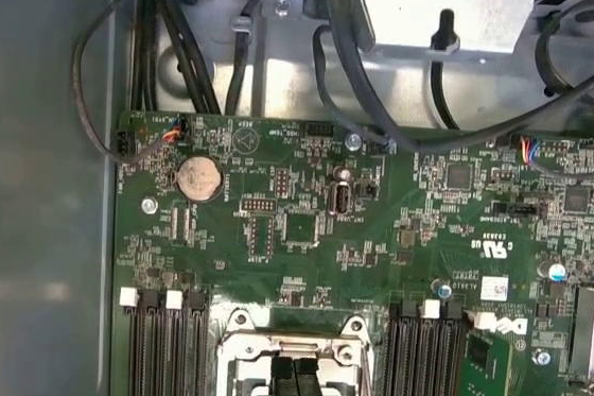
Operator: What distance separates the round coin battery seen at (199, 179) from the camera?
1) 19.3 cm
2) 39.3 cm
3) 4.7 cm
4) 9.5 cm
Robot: 1)
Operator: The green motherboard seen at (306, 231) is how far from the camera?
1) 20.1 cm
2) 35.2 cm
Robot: 1)
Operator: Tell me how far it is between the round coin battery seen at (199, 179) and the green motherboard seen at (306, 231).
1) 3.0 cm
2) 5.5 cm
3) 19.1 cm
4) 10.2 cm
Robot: 2)
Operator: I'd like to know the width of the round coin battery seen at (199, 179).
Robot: 2.1 cm
